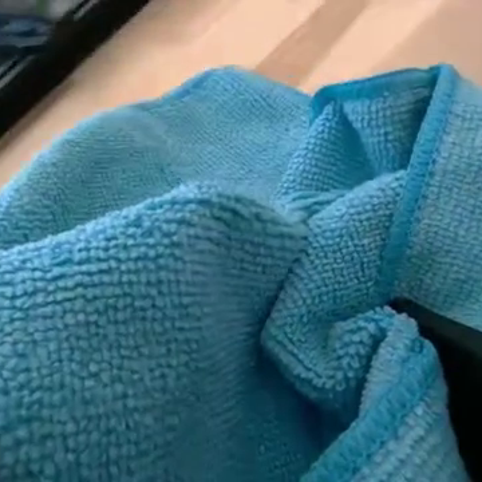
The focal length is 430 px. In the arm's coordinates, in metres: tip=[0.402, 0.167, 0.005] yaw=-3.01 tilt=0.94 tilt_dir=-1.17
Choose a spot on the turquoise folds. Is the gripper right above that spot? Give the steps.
Turquoise folds: at (214, 280)
Spot straight below the gripper: (246, 320)
Gap right in the picture ≈ 0.003 m
Gap up in the picture ≈ -0.005 m (measured in the arm's xy plane; from this camera angle, the point appears above the landing spot)
Picture right, in the arm's axes = (cos(yaw), sin(yaw)) = (cos(-3.01), sin(-3.01)) = (-0.991, -0.131)
Picture up, in the arm's axes = (-sin(yaw), cos(yaw)) = (0.131, -0.991)
Move = gap right × picture right + gap up × picture up = 0.003 × (-0.991, -0.131) + (-0.005) × (0.131, -0.991) = (-0.004, 0.005) m
Goal = tip + move = (0.402, 0.167) + (-0.004, 0.005) = (0.398, 0.172) m
Length of the move = √((-0.004)² + 0.005²) = 0.006 m
Lined up (within 0.02 m)? 0.006 < 0.02, so yes
